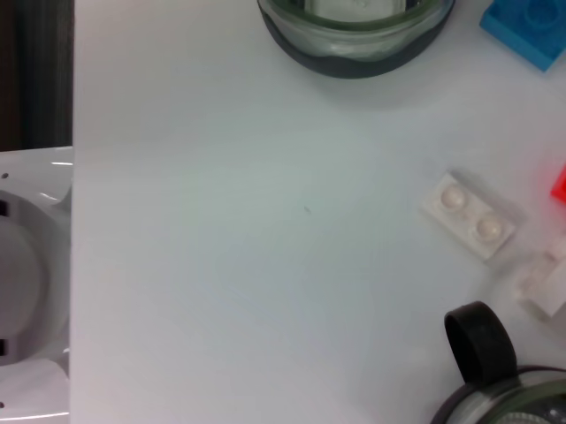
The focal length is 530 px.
viewer distance to the spot at pixel [516, 126] = 8.1 inches.
viewer distance to the spot at pixel [210, 395] = 7.9 inches.
the spot at pixel [479, 60] depth estimate = 8.3 inches.
Euclidean distance the spot at pixel [479, 60] to the spot at pixel [218, 324] = 5.7 inches.
